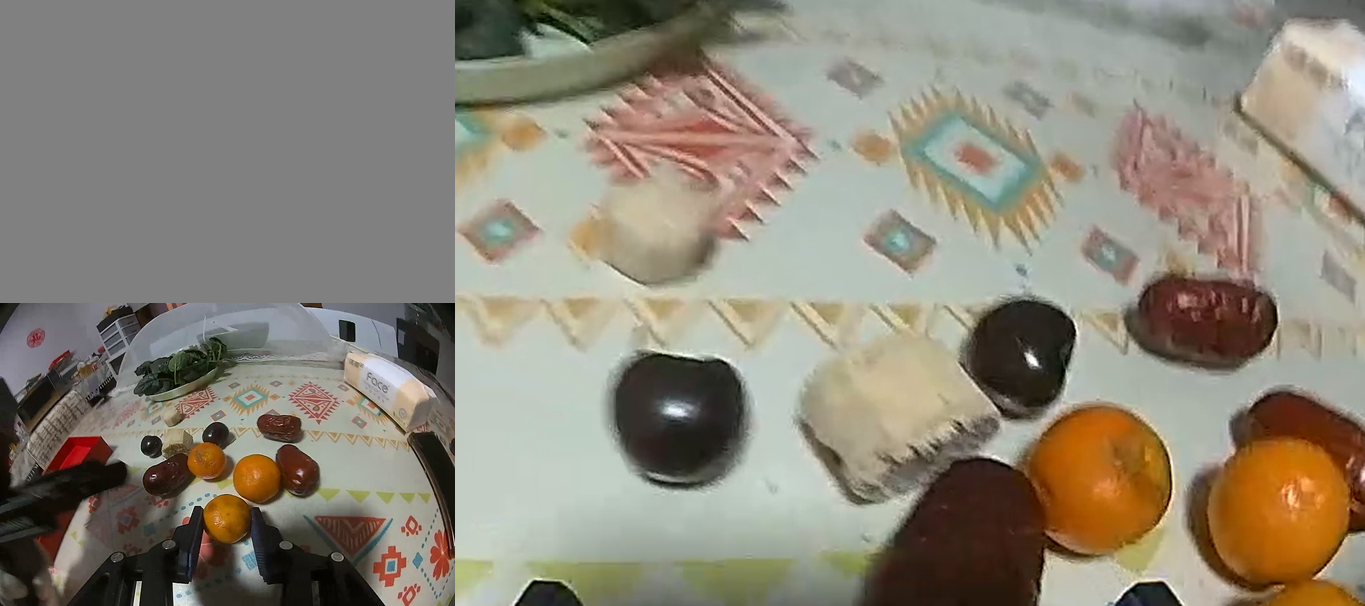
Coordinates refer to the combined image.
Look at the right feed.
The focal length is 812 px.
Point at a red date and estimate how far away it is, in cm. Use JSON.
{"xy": [959, 575], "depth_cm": 13.6}
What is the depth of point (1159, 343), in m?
0.21
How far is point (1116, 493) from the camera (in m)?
0.16
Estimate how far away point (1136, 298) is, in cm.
23.7
